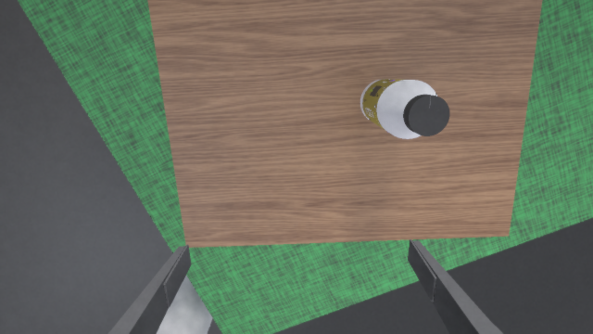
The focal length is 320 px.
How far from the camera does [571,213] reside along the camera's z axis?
0.411 metres

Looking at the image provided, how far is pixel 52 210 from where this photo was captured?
1295 mm

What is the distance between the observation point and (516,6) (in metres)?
0.345

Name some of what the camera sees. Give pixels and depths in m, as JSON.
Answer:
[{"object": "bottle", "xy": [405, 108], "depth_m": 0.246}]

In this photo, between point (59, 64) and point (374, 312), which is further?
point (374, 312)

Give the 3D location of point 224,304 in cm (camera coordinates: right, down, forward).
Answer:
(-10.2, 19.5, 45.6)

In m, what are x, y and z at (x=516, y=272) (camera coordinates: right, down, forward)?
(0.916, 0.438, 1.339)

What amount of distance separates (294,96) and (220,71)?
3.51 inches

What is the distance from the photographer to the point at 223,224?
1.376 feet

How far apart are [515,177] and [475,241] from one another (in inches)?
3.76

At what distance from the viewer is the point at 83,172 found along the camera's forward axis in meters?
1.250

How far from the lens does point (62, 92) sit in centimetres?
116.9

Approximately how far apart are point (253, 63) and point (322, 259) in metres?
0.265

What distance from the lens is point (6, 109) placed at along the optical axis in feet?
3.898

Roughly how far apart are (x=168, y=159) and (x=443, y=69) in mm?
342

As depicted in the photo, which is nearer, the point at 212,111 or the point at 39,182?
the point at 212,111

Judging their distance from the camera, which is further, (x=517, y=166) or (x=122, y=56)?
(x=517, y=166)

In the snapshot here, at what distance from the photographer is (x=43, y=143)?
1.221m
